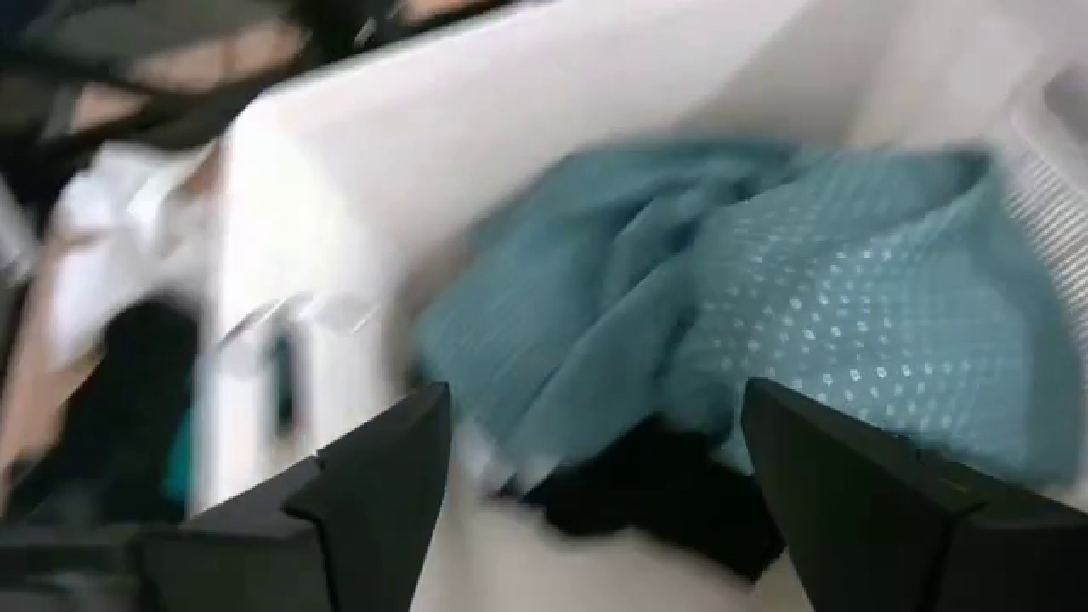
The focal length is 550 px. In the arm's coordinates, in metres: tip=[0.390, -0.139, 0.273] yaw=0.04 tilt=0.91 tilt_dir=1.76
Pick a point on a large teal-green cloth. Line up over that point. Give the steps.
Large teal-green cloth: pixel (731, 323)
Going straight down, the gripper lands at: (651, 556)
Offset right in the picture ≈ 0.047 m
Offset up in the picture ≈ 0.077 m
Picture right, in the arm's axes = (cos(yaw), sin(yaw)) = (cos(0.04), sin(0.04)) = (0.999, 0.040)
Picture up, in the arm's axes = (-sin(yaw), cos(yaw)) = (-0.040, 0.999)
Move = offset right × picture right + offset up × picture up = 0.047 × (0.999, 0.040) + 0.077 × (-0.040, 0.999) = (0.044, 0.079) m
Goal = tip + move = (0.390, -0.139) + (0.044, 0.079) = (0.434, -0.060) m
Distance to move = √(0.044² + 0.079²) = 0.090 m
Lined up to begin with (within 0.02 m)? 0.090 ≥ 0.02, so no
